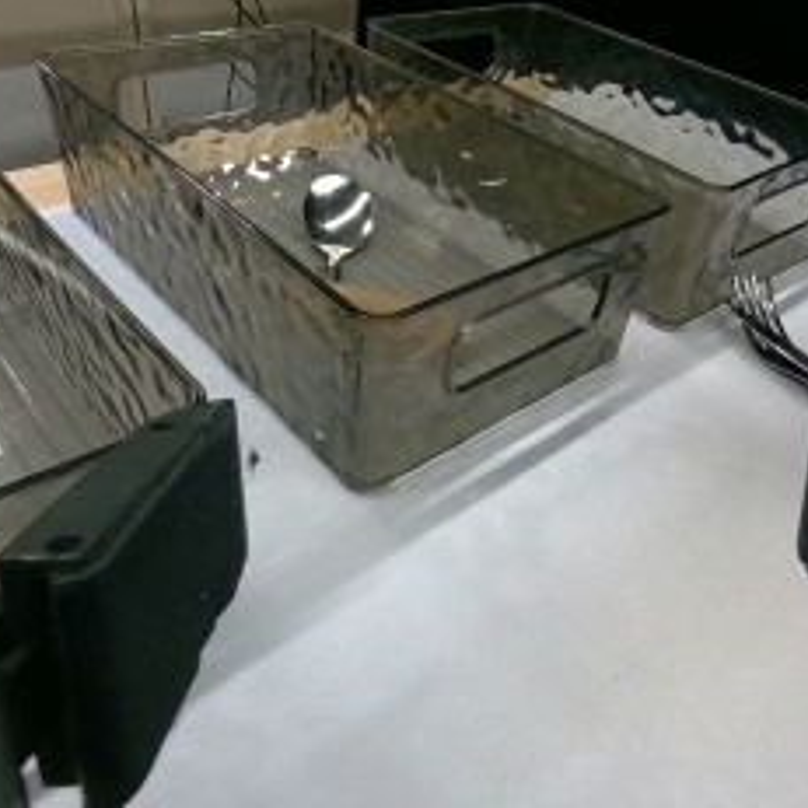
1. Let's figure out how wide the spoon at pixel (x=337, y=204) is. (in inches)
1.2 inches
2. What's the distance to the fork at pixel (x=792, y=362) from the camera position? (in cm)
35.2 centimeters
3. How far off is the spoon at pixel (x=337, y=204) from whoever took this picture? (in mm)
379 millimeters
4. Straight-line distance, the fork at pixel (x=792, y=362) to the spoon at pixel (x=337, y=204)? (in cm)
23.2 centimeters
